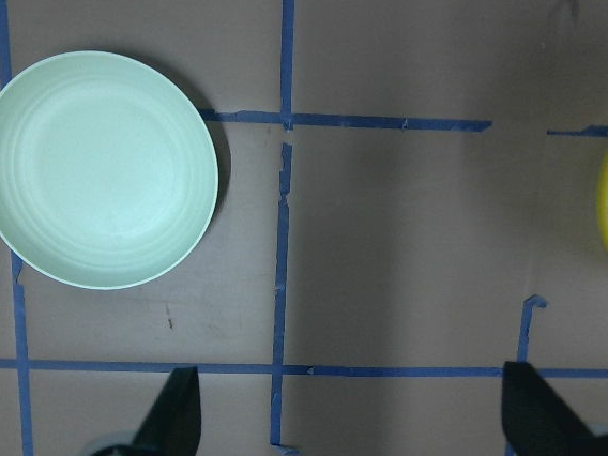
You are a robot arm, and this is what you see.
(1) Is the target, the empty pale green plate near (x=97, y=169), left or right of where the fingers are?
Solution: Left
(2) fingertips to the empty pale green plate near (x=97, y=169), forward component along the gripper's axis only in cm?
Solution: 28.7 cm
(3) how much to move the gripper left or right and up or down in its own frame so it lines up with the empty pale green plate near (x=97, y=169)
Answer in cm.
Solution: Left 20.2 cm, then up 5.3 cm
